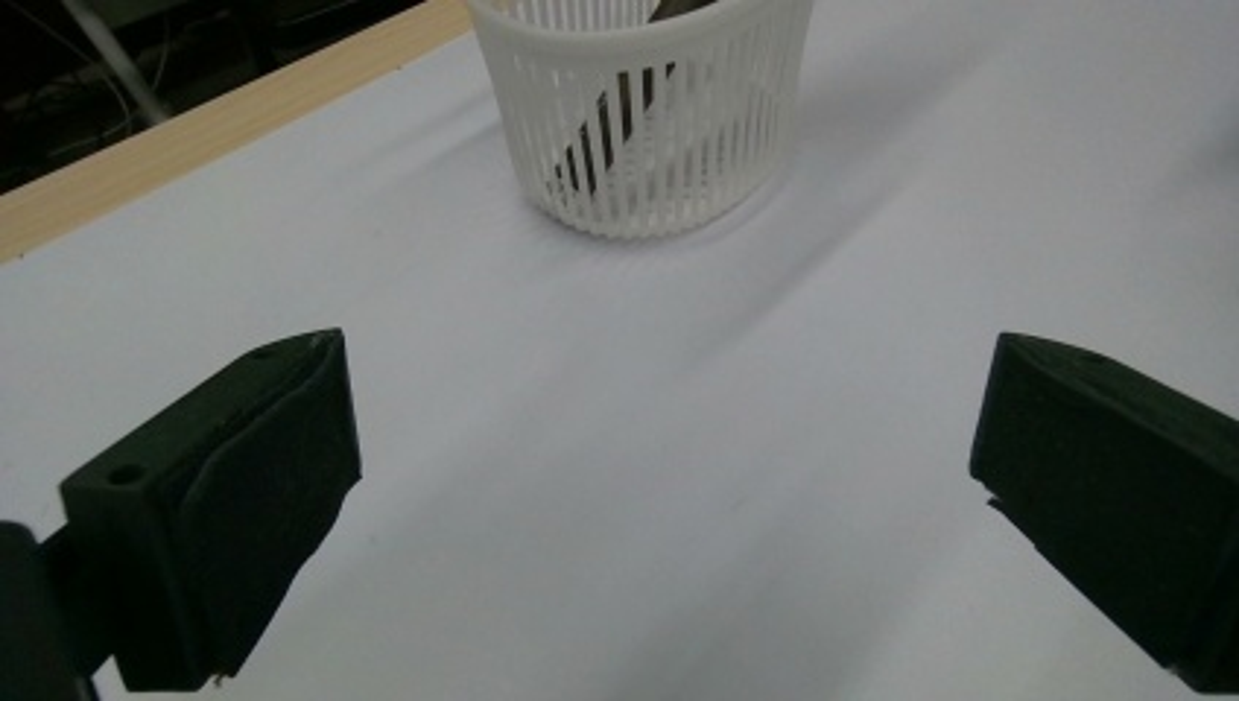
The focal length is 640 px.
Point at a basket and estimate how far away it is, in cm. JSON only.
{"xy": [647, 106], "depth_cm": 20.5}
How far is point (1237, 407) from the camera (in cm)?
19.8
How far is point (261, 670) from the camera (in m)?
0.165
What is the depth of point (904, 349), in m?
0.219
